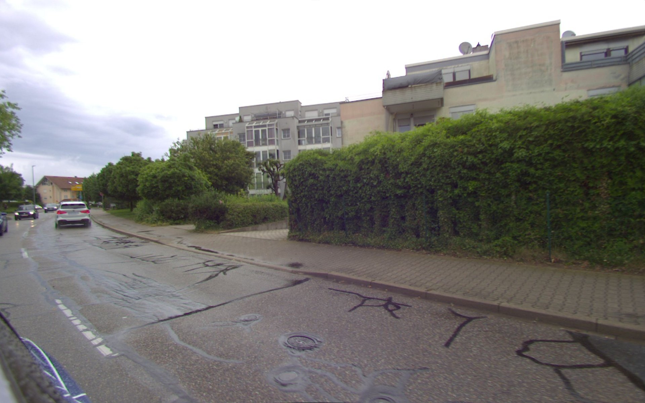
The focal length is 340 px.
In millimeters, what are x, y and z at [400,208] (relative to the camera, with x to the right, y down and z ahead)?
(2181, 197, 8749)

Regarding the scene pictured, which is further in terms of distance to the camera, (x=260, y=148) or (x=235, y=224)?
(x=260, y=148)

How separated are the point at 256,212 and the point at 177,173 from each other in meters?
7.39

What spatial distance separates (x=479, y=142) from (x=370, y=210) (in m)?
3.26

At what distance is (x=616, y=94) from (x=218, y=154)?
95.7ft

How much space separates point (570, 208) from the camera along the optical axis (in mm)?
6430

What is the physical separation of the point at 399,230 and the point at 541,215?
10.4ft

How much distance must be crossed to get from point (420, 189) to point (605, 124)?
11.8 feet

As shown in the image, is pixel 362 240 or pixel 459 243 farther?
pixel 362 240

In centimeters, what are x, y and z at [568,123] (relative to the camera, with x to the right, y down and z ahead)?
(466, -138, 621)

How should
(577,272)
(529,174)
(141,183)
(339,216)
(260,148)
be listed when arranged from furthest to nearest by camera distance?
1. (260,148)
2. (141,183)
3. (339,216)
4. (529,174)
5. (577,272)

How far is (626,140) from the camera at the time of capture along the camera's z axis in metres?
5.70

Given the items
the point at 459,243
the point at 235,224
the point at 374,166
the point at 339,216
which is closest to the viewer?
the point at 459,243

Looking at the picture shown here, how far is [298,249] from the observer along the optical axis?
944cm

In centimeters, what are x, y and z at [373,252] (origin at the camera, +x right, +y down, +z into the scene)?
(137, 125, 825)

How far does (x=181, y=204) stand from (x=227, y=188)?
1144cm

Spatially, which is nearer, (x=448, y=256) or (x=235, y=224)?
(x=448, y=256)

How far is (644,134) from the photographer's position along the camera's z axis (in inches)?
220

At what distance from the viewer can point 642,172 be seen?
5709 millimetres

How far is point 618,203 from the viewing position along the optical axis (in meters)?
5.98

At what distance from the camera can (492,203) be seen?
7.30 meters

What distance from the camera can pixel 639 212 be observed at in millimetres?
5791

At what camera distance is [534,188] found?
22.3 ft
